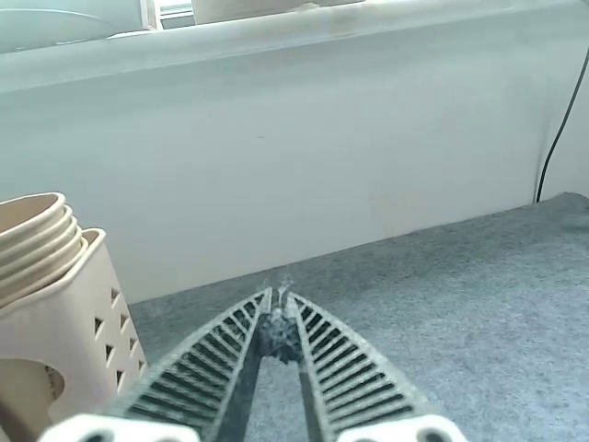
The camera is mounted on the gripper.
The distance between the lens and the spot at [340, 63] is 17 in.
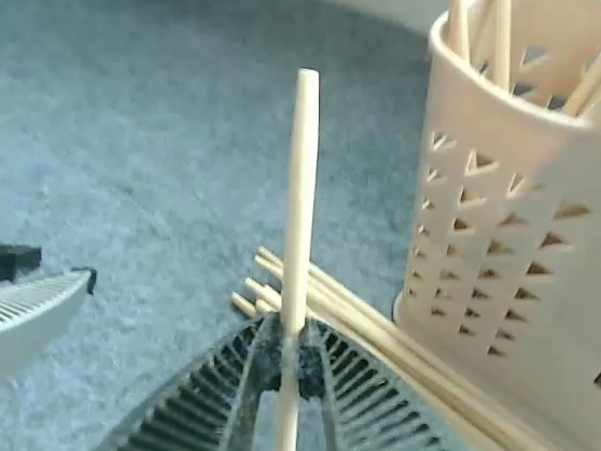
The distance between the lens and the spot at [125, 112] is 16 in.
